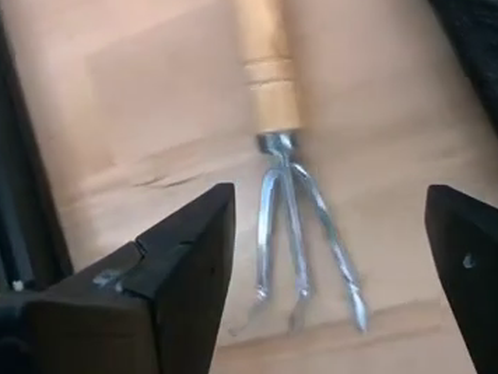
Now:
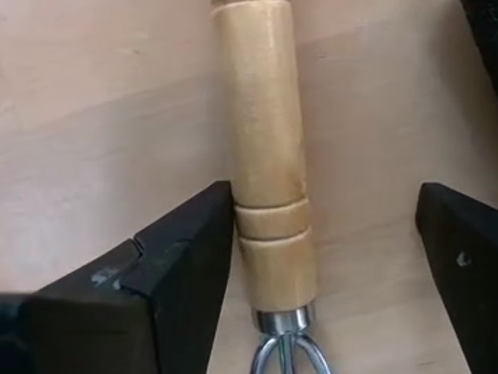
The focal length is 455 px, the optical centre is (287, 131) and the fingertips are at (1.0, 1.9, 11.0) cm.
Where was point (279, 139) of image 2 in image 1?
[264, 19]
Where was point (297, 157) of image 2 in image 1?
[277, 30]
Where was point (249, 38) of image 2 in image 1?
out of view
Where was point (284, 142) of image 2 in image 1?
[267, 20]
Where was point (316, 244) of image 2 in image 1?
[305, 100]
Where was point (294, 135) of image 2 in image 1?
[274, 15]
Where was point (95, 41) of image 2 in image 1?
out of view
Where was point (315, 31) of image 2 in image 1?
out of view
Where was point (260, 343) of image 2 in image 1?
[264, 169]
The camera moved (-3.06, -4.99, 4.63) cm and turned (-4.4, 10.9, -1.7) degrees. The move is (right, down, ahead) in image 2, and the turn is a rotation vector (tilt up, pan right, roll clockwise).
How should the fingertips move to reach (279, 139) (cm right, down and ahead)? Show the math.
In image 1: (264, 19)
Lens distortion: small
With the camera's turn undone = (264, 19) rotated by (4.4, -10.9, 1.7) degrees = (178, -25)
Disparity in y = -25 - 139 = -164 px
Pixels from centre = -25 - 131 = -156 px
Depth = (focal length * move down - pixels from centre * move ahead) / disparity = (455 * (-4.99) - (-156) * 4.63) / (-164) = (-2270.45 - (-722.28)) / (-164) = -1548.17 / (-164) = 9.4 cm
Right of the camera = (x - centre x) * depth / focal length = (279 - 287) * 9.4 / 455 = -0.2 cm
Down from the camera = (y - centre y) * depth / focal length = (139 - 131) * 9.4 / 455 = 0.2 cm
Offset = (right, down, depth) - fingertips = (-0.2, 0.2, 9.4) - (1.0, 1.9, 11.0) = (-1.2, -1.7, -1.6) cm
Between the fingers? no
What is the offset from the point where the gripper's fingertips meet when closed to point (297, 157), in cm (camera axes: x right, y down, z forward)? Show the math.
In image 1: (277, 30)
Lens distortion: small
With the camera's turn undone = (277, 30) rotated by (4.4, -10.9, 1.7) degrees = (192, -12)
Disparity in y = -12 - 157 = -169 px
Pixels from centre = -12 - 131 = -143 px
Depth = (focal length * move down - pixels from centre * move ahead) / disparity = (455 * (-4.99) - (-143) * 4.63) / (-169) = (-2270.45 - (-662.09)) / (-169) = -1608.36 / (-169) = 9.5 cm
Right of the camera = (x - centre x) * depth / focal length = (297 - 287) * 9.5 / 455 = 0.2 cm
Down from the camera = (y - centre y) * depth / focal length = (157 - 131) * 9.5 / 455 = 0.5 cm
Offset = (right, down, depth) - fingertips = (0.2, 0.5, 9.5) - (1.0, 1.9, 11.0) = (-0.8, -1.4, -1.5) cm
Between the fingers? maybe
